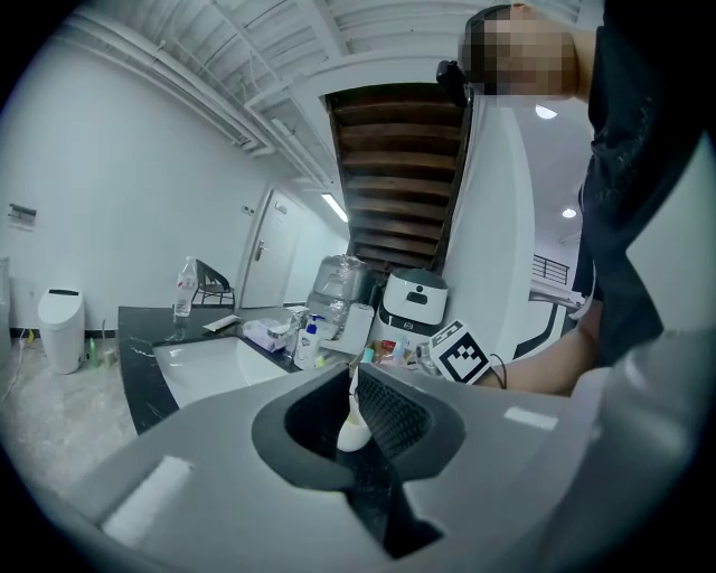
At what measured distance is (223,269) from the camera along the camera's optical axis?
2036 millimetres

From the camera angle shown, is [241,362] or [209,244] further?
[209,244]

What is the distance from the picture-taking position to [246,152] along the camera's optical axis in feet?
5.816

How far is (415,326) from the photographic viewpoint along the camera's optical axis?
129.1cm

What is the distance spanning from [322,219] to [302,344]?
3.914m

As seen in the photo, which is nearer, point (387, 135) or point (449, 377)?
point (449, 377)

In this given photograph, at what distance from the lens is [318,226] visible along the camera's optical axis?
381.4cm

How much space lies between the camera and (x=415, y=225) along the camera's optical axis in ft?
6.615

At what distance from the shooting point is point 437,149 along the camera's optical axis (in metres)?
1.253

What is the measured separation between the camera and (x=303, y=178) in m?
2.554

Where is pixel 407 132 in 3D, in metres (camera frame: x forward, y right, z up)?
(1.195, 0.474, 1.381)

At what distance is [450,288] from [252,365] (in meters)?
1.836

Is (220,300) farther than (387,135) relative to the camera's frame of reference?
Yes

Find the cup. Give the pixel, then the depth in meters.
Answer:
[351, 433], 0.220 meters

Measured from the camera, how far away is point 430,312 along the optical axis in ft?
4.213

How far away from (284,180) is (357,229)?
1645mm

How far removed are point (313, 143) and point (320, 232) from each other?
7.222 feet

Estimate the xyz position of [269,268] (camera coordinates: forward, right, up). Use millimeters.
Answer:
(2817, -1541, 290)
